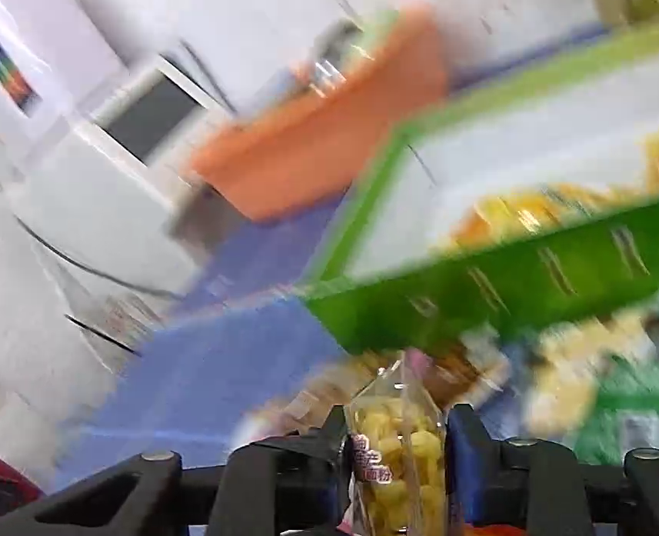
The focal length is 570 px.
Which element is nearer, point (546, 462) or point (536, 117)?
point (546, 462)

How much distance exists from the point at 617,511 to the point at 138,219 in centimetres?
85.8

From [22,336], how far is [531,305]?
109.4 centimetres

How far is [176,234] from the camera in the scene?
2.819 ft

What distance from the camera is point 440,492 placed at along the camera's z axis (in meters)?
0.11

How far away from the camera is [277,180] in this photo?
2.103ft

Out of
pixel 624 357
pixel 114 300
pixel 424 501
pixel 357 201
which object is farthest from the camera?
pixel 114 300

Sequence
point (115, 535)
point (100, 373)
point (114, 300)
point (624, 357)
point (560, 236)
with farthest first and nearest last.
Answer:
1. point (100, 373)
2. point (114, 300)
3. point (560, 236)
4. point (624, 357)
5. point (115, 535)

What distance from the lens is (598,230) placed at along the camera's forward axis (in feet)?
0.75

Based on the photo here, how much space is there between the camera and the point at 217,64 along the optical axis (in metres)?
0.89

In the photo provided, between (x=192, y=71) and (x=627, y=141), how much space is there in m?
0.74

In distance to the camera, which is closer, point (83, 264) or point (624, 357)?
point (624, 357)

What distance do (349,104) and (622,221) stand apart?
0.36 meters

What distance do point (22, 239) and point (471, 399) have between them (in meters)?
1.11

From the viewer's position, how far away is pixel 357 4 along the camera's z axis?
2.353ft

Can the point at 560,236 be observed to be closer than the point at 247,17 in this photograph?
Yes

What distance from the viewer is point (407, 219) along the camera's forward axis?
44.4 centimetres

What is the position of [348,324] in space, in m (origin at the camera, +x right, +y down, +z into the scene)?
(0.011, 0.034, 0.339)

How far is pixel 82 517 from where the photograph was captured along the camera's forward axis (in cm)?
7.4

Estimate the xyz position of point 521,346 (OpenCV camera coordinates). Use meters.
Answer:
(0.099, 0.041, 0.283)

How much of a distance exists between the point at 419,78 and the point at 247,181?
0.23 meters

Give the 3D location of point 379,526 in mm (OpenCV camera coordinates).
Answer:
(10, 55, 113)

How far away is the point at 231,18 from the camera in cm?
81.4
